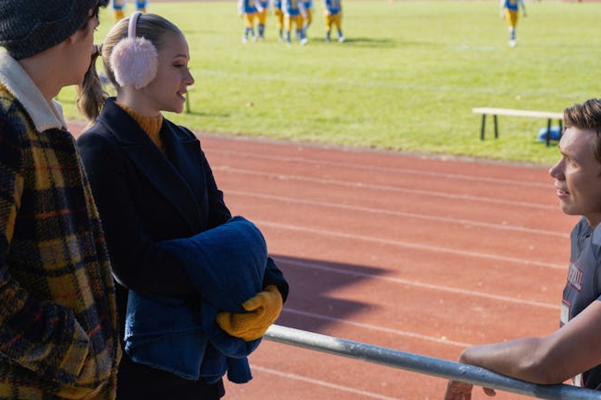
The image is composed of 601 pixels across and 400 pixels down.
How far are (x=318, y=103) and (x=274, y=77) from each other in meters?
4.17

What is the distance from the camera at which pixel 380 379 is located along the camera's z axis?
5910mm

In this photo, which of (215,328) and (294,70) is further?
(294,70)

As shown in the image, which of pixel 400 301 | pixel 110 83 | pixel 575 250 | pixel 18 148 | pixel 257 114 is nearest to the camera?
pixel 18 148

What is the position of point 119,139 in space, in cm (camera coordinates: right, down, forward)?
(-45, -15, 253)

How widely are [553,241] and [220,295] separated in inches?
283

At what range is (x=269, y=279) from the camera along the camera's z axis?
2.61 m

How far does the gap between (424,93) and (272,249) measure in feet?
39.0

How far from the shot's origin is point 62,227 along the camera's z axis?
2.09 meters

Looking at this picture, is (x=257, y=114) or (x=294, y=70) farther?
(x=294, y=70)

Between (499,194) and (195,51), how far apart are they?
19.2 metres

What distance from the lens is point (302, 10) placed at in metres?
31.3

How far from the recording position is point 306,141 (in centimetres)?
1543

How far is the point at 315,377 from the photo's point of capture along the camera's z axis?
19.4 ft

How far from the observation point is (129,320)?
98.4 inches

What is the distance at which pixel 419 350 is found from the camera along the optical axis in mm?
6410

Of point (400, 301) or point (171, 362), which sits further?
point (400, 301)

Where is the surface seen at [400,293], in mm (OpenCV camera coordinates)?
(751, 699, 7668)

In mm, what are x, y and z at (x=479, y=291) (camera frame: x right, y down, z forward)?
(1352, 690, 7713)

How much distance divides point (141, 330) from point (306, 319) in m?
4.55

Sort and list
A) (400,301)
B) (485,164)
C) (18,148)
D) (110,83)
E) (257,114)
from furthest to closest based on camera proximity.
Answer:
(257,114) → (485,164) → (400,301) → (110,83) → (18,148)

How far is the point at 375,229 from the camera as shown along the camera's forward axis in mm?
9702

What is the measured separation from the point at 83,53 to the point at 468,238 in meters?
7.47
